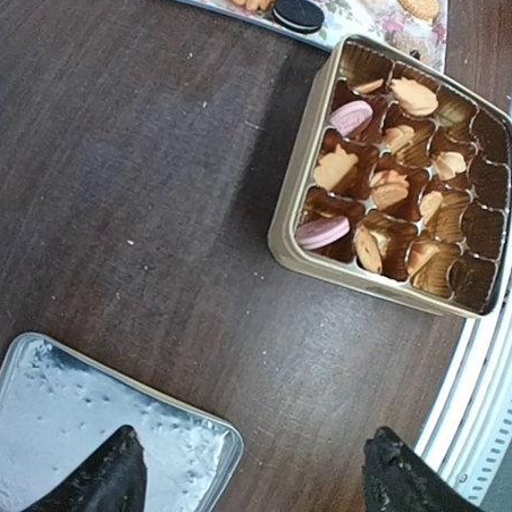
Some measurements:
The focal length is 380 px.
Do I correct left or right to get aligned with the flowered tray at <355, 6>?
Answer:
Right.
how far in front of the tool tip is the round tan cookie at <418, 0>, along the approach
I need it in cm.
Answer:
33.8 cm.
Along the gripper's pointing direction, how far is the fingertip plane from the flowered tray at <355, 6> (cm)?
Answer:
32.3 cm.
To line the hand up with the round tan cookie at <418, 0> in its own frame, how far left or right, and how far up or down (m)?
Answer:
0.173 m right, 0.197 m up.
